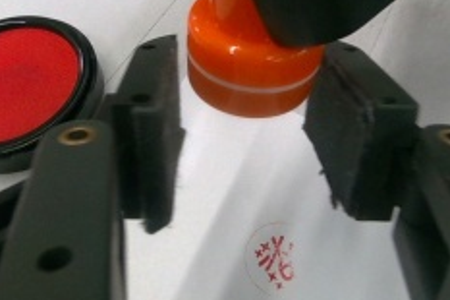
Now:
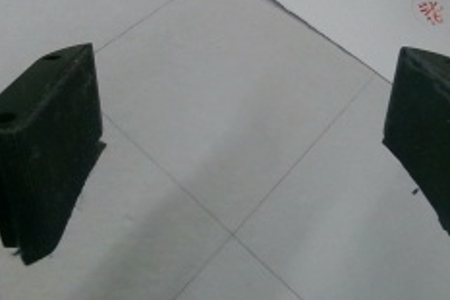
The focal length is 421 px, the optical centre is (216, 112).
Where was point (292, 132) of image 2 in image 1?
out of view
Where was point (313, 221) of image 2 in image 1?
out of view
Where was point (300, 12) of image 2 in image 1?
out of view
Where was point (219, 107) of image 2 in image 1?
out of view
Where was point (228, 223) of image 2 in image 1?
out of view
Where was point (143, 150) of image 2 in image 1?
out of view
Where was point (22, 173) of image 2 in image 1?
on the gripper
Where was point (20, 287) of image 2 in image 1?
out of view
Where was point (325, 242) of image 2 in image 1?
out of view
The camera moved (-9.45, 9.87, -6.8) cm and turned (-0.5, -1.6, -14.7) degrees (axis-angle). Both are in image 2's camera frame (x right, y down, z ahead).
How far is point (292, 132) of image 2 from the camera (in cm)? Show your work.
Same point in image 1: out of view, so can't triangulate
Depth ≈ 16.4 cm
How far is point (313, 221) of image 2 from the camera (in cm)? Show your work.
Same point in image 1: out of view, so can't triangulate
Depth ≈ 14.5 cm
